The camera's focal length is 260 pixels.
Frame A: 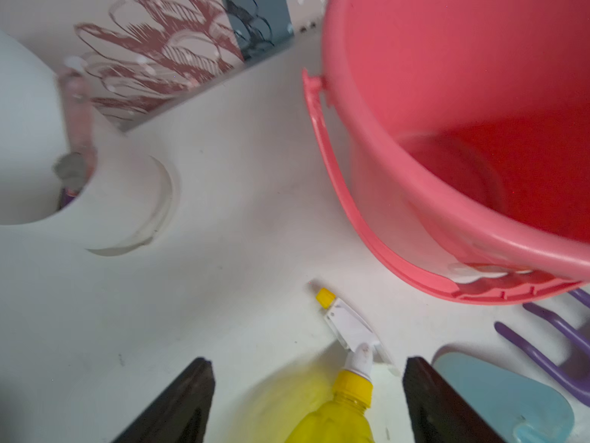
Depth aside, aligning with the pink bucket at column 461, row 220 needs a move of 5.3 cm right and 4.9 cm up.
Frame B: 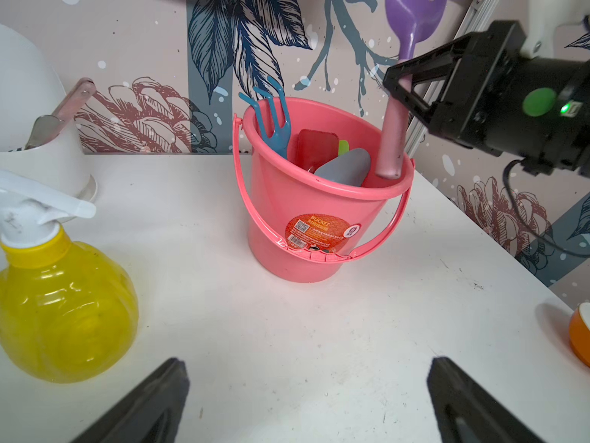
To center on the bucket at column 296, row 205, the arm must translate left.
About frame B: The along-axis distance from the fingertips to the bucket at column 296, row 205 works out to 17.3 cm.
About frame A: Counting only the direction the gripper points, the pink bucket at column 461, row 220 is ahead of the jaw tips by 1.7 cm.
